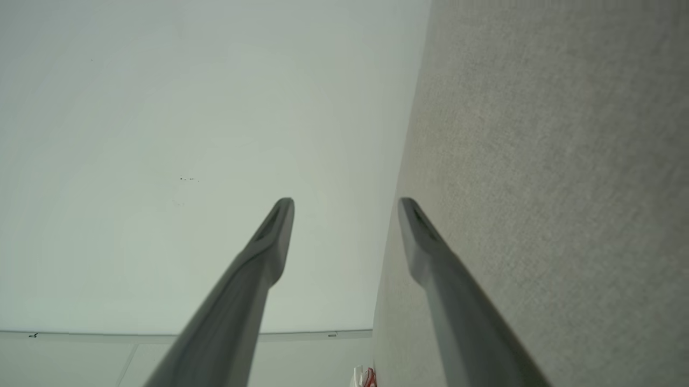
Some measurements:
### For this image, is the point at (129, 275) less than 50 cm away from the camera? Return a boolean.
false

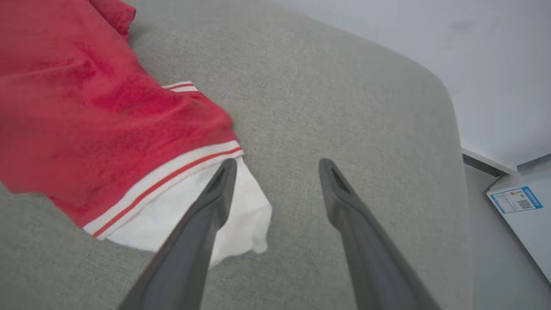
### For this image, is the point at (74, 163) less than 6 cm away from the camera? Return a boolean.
false

